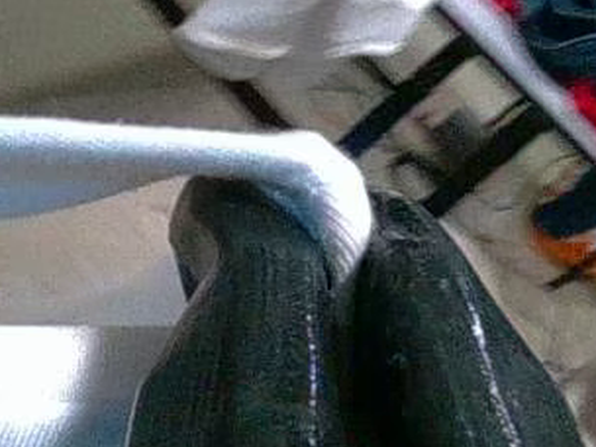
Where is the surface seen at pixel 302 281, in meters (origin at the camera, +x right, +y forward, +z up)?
(0.000, 0.068, -0.005)

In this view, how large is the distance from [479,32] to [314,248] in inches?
22.98

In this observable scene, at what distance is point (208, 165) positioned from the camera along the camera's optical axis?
0.261 feet

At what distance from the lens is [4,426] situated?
8.8 cm

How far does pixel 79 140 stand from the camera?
8.0 cm

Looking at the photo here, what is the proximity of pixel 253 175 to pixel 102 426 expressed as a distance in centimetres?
3.4

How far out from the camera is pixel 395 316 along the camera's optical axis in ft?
0.227

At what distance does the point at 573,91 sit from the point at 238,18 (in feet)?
0.904

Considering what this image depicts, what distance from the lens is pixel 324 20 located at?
0.629 metres

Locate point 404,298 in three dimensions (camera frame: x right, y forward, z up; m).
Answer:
(0.009, 0.070, -0.006)

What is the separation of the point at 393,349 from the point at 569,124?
58.9cm

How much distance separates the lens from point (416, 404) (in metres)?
0.063

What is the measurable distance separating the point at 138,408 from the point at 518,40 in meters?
0.634

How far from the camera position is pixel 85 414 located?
90mm

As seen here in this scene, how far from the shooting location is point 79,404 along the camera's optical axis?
3.54 inches

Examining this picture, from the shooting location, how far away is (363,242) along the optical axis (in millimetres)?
78

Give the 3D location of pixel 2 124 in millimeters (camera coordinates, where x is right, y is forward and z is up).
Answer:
(-30, 80, 10)

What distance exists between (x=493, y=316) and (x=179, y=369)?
0.027 meters
